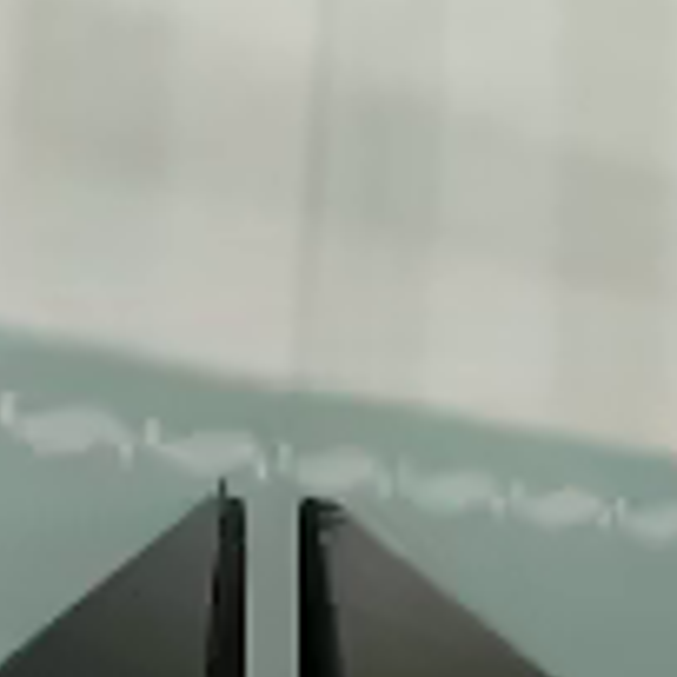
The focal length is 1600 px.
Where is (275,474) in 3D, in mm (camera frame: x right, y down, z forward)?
(-15, 32, 377)

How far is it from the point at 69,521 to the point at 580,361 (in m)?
0.151

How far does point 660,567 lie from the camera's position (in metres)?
0.434

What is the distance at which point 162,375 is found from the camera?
1.198 ft

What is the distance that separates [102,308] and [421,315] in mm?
87

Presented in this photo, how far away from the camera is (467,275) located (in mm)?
413

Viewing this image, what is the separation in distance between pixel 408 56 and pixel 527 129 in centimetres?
4.1

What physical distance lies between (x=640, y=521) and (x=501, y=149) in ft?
0.351

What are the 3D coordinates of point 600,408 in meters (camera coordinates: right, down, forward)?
(0.070, 0.019, 0.431)

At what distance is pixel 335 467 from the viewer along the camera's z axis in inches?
15.18

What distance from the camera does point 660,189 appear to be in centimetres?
45.2

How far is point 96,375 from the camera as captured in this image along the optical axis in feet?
1.170

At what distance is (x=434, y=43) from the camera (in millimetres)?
418

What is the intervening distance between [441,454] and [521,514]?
28 millimetres

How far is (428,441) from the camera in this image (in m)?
0.401

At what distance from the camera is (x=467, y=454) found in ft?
1.334

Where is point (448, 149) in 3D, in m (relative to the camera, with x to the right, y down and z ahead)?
(0.028, -0.049, 0.415)

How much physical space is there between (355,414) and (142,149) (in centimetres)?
8.3
